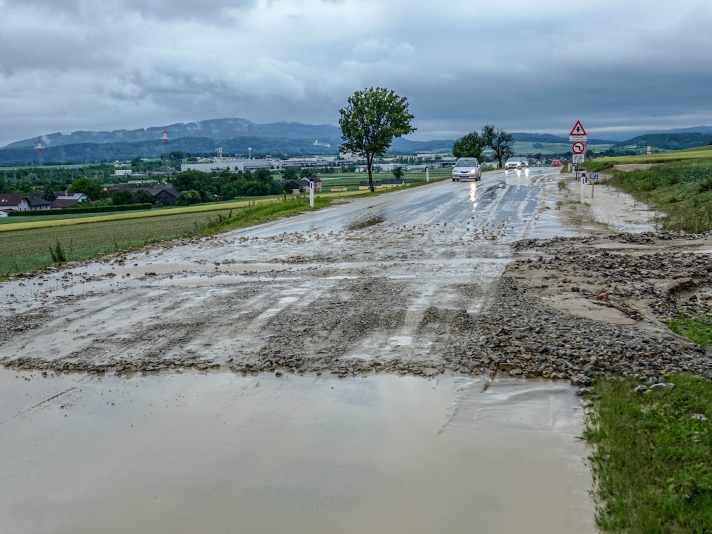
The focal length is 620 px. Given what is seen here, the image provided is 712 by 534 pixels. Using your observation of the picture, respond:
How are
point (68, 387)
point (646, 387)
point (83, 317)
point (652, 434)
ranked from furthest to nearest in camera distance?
point (83, 317)
point (68, 387)
point (646, 387)
point (652, 434)

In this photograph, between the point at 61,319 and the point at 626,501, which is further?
the point at 61,319

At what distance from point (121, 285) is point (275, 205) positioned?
1686 cm

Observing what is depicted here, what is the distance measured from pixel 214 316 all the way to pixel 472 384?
14.6ft

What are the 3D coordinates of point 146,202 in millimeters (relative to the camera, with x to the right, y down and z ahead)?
(-25117, -7729, 75098)

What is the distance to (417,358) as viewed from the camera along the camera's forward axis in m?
7.37

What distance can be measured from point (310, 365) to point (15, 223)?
4972 centimetres

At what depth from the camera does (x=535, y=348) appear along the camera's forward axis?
725 centimetres

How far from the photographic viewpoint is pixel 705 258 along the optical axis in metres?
11.6

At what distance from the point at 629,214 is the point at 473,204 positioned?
284 inches

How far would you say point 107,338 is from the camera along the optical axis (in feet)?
28.6

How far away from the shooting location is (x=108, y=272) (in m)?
13.8

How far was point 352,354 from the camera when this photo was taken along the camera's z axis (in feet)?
25.1

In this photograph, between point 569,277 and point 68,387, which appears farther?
point 569,277

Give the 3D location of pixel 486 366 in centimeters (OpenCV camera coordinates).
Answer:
(148, 113, 702)

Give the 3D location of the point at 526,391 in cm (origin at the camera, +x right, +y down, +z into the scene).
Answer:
(178, 130, 641)

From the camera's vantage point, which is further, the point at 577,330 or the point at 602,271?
the point at 602,271

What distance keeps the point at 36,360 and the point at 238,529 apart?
4.85 meters

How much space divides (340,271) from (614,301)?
5.52m

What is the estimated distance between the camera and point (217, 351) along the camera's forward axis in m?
7.92

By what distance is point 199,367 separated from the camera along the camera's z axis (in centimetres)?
749

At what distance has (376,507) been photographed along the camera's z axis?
15.1 feet

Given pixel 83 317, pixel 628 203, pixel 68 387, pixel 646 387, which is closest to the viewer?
pixel 646 387
